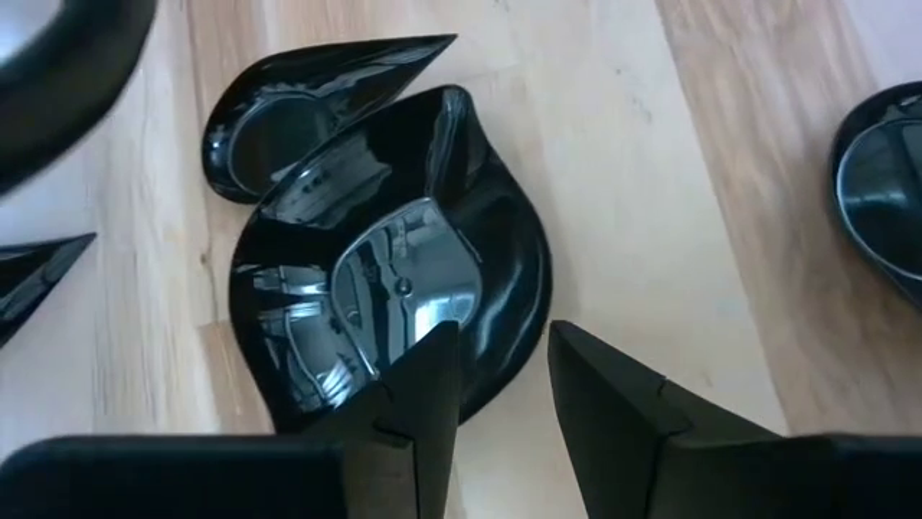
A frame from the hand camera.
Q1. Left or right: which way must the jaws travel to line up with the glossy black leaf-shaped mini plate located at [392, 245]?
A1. left

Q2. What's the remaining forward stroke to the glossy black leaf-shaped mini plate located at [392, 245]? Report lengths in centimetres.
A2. 2.5

